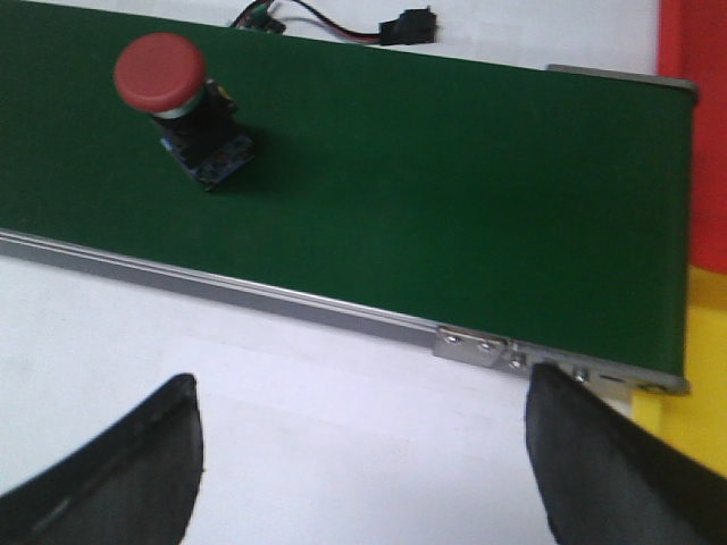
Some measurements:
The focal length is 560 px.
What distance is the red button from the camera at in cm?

Its depth is about 22.3 cm.

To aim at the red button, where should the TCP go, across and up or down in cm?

8.3 cm to the left and 6.2 cm up to line up with the red button.

